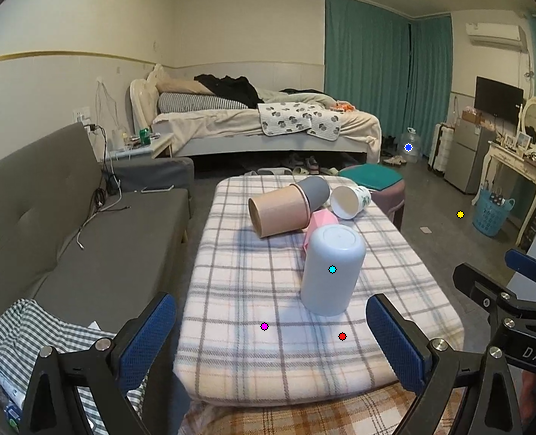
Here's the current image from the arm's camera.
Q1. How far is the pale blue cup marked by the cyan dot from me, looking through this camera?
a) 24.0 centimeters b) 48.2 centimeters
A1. a)

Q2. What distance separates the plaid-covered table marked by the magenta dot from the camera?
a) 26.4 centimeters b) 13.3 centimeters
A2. a)

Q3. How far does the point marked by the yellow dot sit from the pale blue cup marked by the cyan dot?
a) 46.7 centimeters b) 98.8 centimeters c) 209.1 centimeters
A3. c)

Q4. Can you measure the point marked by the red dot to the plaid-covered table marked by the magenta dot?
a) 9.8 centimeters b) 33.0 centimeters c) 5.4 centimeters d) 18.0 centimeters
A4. a)

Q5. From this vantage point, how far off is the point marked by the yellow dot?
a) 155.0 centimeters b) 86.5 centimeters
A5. a)

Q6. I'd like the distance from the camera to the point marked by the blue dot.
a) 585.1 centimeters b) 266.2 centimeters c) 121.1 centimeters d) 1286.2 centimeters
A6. b)

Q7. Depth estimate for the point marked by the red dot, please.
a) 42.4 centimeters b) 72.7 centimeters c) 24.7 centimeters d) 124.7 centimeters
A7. c)

